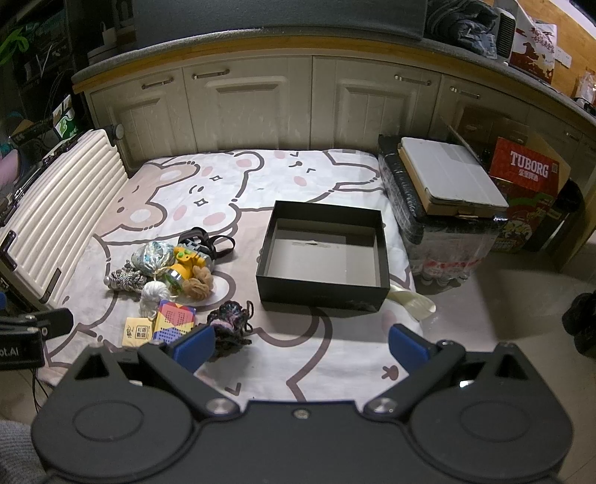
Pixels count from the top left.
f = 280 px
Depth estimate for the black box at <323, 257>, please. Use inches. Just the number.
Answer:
19.9
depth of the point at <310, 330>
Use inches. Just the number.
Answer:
16.4
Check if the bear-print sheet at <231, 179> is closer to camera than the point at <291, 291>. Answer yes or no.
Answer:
No.
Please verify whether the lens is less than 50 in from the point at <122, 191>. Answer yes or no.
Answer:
Yes.
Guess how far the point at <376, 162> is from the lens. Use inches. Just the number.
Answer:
28.7
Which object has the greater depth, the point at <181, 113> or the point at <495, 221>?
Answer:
point at <181, 113>
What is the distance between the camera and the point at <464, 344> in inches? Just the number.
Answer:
22.2
